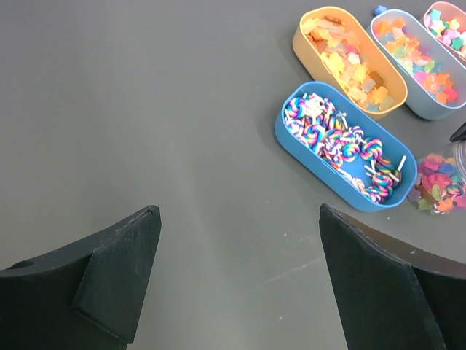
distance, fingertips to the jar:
33.1 centimetres.
